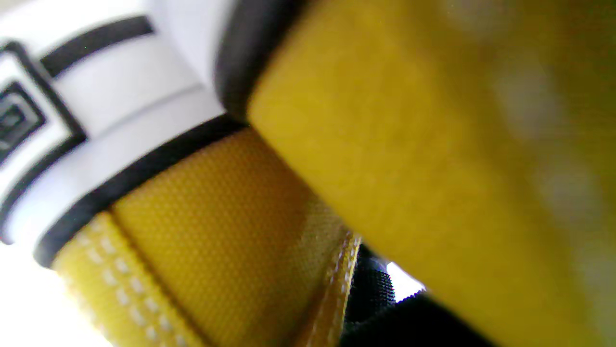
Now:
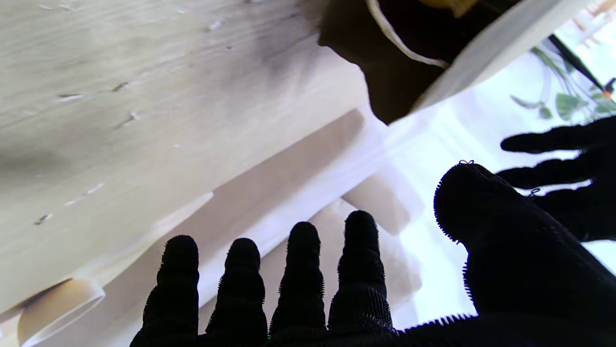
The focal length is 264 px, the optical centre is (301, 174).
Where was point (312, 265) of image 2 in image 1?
moved
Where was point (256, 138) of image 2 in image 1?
hidden
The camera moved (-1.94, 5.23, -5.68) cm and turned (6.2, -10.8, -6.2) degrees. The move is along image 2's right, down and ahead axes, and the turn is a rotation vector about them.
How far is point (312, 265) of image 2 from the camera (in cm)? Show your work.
Same point in image 1: it moved, so can't triangulate
Depth ≈ 12.4 cm
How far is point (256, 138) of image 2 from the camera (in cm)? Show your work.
Same point in image 1: hidden, so can't triangulate
Depth ≈ 38.3 cm
